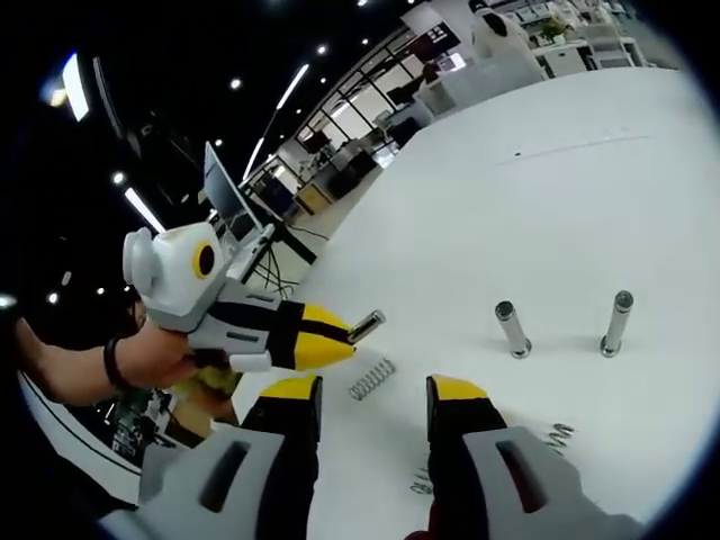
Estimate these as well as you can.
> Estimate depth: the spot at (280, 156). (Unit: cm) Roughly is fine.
Looking through the camera, the spot at (280, 156) is about 530 cm away.
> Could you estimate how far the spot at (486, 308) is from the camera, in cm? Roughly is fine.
The spot at (486, 308) sits 19 cm from the camera.
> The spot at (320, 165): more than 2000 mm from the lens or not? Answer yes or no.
Yes.
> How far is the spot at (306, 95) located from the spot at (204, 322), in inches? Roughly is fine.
The distance from the spot at (306, 95) to the spot at (204, 322) is 238 in.
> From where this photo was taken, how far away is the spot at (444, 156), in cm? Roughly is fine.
The z-distance from the camera to the spot at (444, 156) is 51 cm.
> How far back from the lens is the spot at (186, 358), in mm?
The spot at (186, 358) has a depth from the camera of 162 mm.
